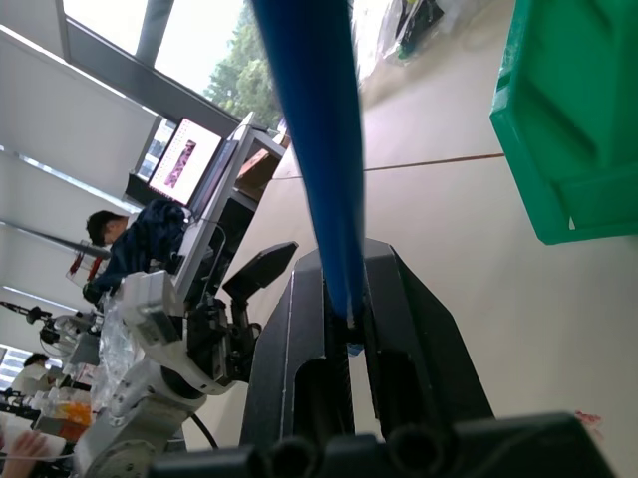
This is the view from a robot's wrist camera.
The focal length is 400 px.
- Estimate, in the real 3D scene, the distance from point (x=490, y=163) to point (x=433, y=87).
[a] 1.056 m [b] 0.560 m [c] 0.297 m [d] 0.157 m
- d
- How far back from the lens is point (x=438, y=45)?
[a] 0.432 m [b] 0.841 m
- a
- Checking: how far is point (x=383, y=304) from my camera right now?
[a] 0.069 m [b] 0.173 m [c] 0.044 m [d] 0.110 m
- a
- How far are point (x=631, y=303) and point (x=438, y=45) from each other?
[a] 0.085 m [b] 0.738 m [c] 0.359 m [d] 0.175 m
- c
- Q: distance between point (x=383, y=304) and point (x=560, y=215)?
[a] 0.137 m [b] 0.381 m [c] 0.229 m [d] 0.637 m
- a
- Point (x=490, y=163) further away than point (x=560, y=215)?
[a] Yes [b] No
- a
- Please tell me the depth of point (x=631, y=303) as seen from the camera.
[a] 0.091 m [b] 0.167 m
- b
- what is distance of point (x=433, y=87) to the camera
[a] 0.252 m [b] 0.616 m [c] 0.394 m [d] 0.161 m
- c
